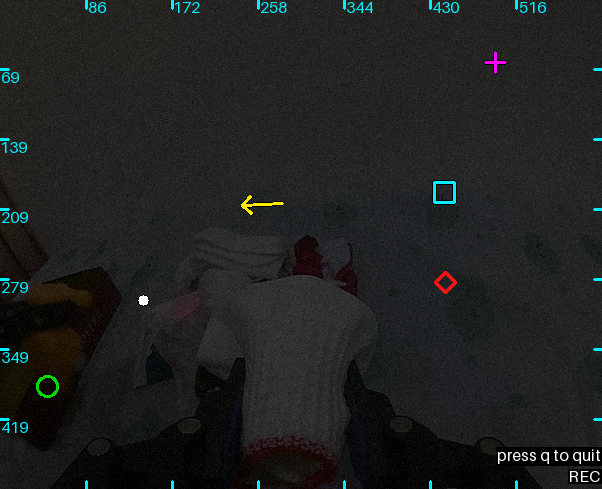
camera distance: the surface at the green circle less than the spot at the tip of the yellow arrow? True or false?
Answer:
True.
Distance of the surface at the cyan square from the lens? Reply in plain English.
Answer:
Roughly 13.0 inches.
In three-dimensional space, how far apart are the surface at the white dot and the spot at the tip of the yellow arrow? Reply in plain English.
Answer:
About 7.3 inches apart.
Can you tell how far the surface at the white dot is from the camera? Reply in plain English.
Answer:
Around 11.7 inches.
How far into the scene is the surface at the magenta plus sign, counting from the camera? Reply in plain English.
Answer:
About 9.8 inches from the camera.
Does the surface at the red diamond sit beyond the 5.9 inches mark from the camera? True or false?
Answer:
True.
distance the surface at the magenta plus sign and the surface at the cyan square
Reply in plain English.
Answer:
Roughly 6.9 inches.
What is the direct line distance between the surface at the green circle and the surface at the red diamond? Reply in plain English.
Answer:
It comes to 13.7 inches.
